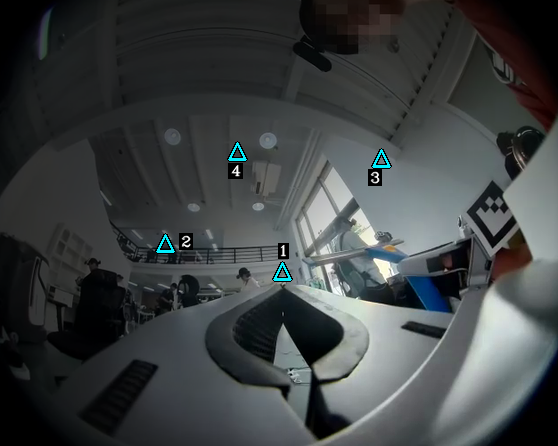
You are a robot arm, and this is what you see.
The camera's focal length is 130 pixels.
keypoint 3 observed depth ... 210 centimeters
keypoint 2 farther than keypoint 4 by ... 76 centimeters
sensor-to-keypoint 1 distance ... 658 centimeters
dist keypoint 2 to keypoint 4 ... 586 centimeters
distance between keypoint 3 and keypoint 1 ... 608 centimeters
